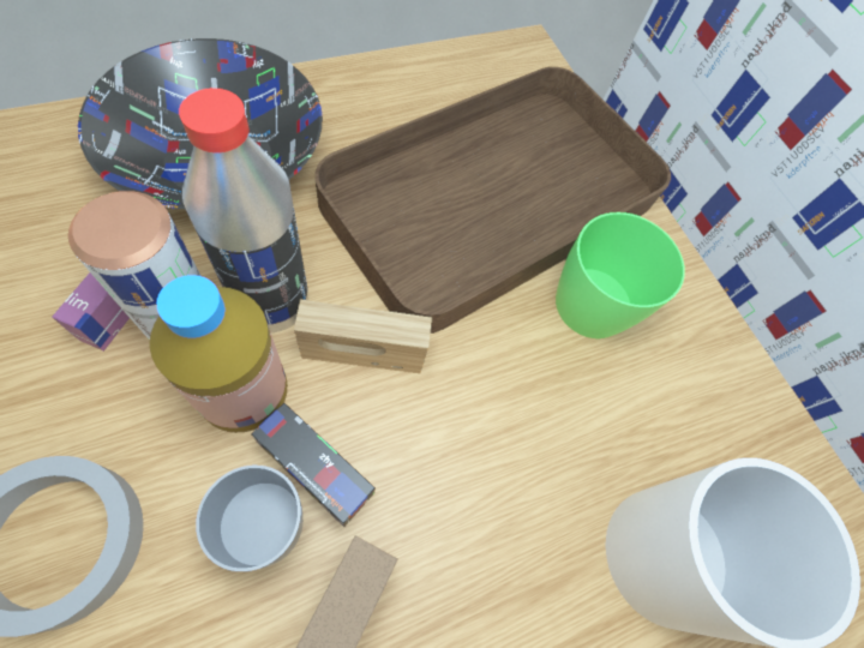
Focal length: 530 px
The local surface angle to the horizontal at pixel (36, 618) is 0 deg.
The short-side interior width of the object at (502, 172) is 174 millimeters.
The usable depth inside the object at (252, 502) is 44 millimeters.
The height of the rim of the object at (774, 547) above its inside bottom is 108 millimeters.
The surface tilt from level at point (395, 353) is 90 deg.
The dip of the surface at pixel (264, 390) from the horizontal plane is 90 deg.
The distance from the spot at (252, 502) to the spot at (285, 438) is 49 millimeters.
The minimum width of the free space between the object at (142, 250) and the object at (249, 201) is 10 millimeters.
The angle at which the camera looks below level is 63 deg.
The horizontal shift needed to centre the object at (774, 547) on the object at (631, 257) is 205 millimeters.
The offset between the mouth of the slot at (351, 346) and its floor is 5 millimeters.
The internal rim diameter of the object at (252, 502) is 57 millimeters.
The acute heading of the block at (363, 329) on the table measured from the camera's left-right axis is 5 deg.
